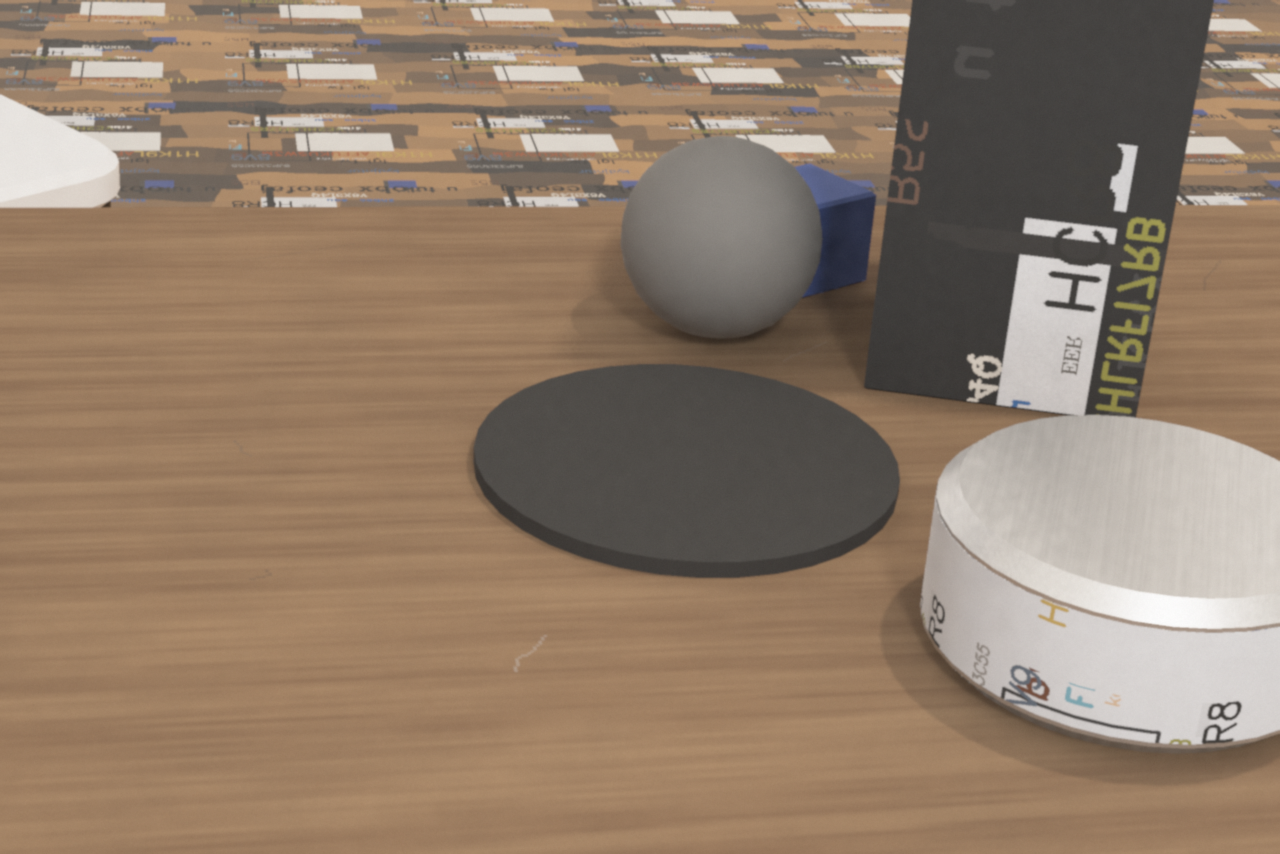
Does the coaster near column 686, row 470 fall at a range of less than 10 in from the camera? no
What distance is there between the ball near column 721, row 237 and the coaster near column 686, row 470? Answer in a sentence. The direct distance between the ball near column 721, row 237 and the coaster near column 686, row 470 works out to 2.9 in.
Depth reading at the ball near column 721, row 237? Answer in a sentence. The camera depth at the ball near column 721, row 237 is 21.9 in.
How far is the can near column 1112, row 581 from me, looking through this camera? Answer in a sentence. The can near column 1112, row 581 is at a depth of 16.4 in.
Estimate the distance from the camera to point column 719, row 132. Answer in a sentence. In this image, the depth of point column 719, row 132 is roughly 114.8 in.
Does point column 506, row 137 sit beyond the 280 in mark from the camera? no
Estimate the camera's range to point column 735, row 96. Answer in a sentence. The photo places point column 735, row 96 at a depth of 120.4 in.
